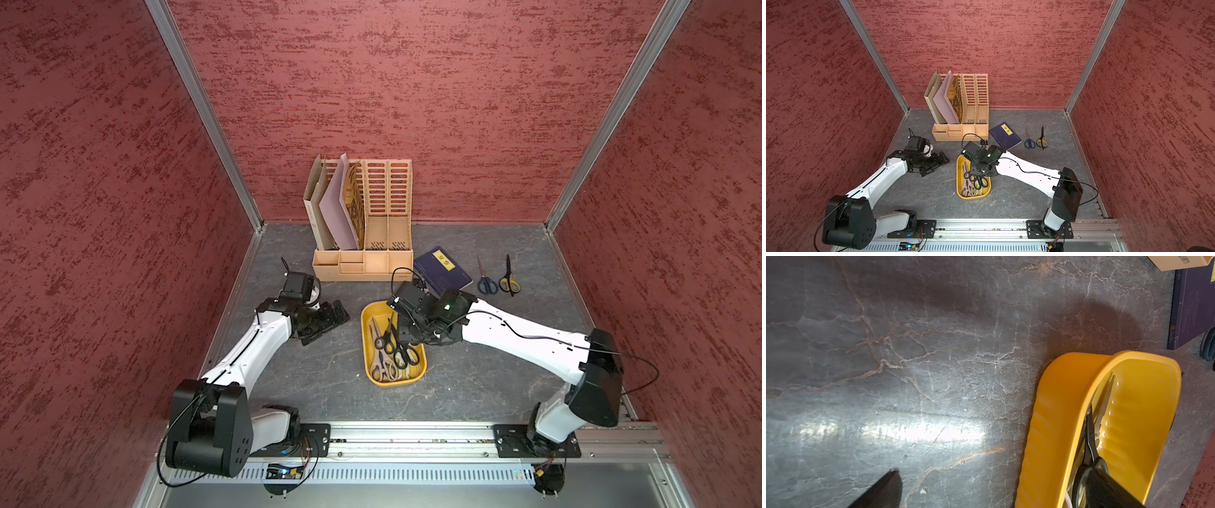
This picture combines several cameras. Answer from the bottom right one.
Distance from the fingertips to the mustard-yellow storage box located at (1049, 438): 0.09 m.
